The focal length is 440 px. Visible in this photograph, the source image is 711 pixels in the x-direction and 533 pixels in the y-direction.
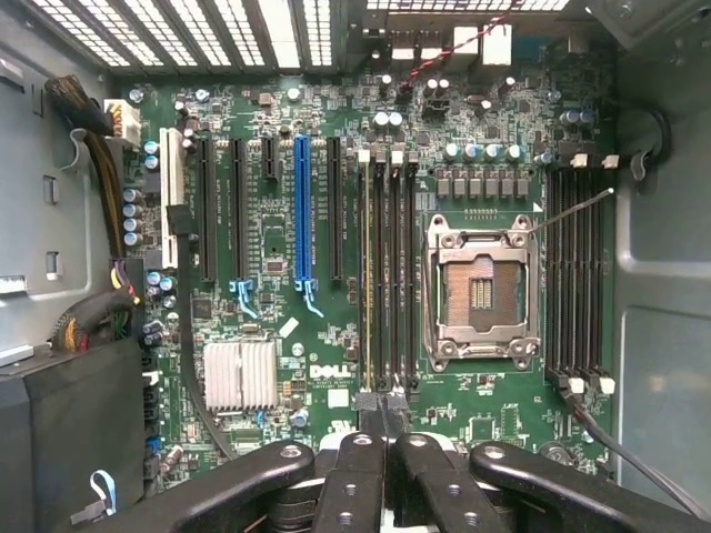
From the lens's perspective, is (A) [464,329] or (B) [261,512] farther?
(A) [464,329]

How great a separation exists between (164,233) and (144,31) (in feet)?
0.364

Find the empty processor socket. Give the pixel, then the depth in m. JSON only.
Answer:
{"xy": [483, 291], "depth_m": 0.290}

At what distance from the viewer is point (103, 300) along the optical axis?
0.222 m

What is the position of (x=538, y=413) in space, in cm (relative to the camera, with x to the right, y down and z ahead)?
(12.6, 9.7, 29.7)

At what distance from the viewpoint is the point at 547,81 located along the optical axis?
0.289 metres

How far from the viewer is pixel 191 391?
0.284 m

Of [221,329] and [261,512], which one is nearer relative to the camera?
[261,512]

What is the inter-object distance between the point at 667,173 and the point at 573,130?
0.064 meters

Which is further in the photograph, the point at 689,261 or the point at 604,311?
the point at 604,311

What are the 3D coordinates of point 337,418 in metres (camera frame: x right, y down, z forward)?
(-0.011, 0.097, 0.291)

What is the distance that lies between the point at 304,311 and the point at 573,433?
0.203 meters

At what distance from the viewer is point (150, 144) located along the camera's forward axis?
0.897 ft

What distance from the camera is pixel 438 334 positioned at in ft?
0.945

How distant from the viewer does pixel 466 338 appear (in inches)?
11.32

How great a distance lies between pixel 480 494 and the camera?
8.3cm

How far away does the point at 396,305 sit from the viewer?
11.36 inches

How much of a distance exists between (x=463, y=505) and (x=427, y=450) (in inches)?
1.03
